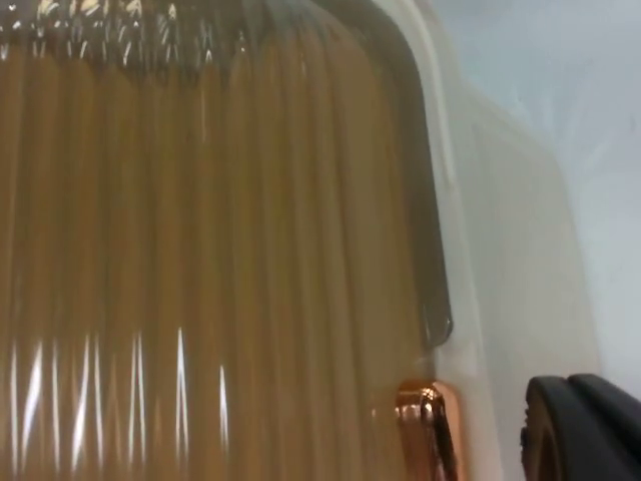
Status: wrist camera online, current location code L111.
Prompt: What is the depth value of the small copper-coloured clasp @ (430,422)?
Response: 162mm.

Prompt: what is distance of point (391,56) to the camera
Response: 191mm.

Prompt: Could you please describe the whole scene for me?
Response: The photo is a close-up of a container with a clear, ribbed cover and a brownish tint, set in a pale rim. A shiny copper-coloured piece sits at its edge, and a pale surface lies beyond it. A dark part, probably the gripper's, shows in the lower right corner.

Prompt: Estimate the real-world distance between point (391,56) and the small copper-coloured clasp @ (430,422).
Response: 110mm.

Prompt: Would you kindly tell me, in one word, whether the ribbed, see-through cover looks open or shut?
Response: Shut

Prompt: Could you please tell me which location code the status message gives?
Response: The location code given is L111.

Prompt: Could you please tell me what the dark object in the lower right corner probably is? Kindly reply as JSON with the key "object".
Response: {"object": "gripper finger"}

